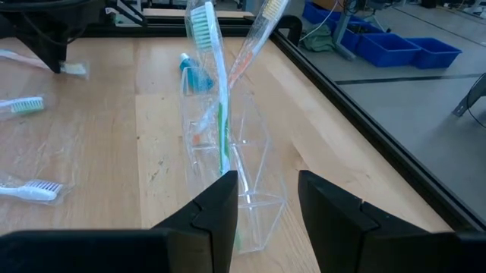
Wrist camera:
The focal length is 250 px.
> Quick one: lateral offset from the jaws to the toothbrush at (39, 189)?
left: 19.0 centimetres
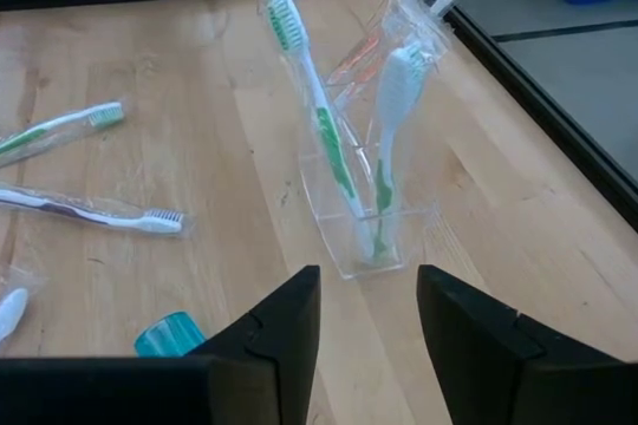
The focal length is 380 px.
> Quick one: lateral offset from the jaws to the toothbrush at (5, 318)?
left: 21.4 centimetres
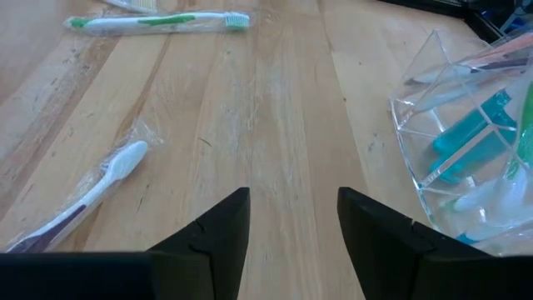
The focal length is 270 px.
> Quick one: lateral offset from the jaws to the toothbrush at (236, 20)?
left: 4.9 centimetres
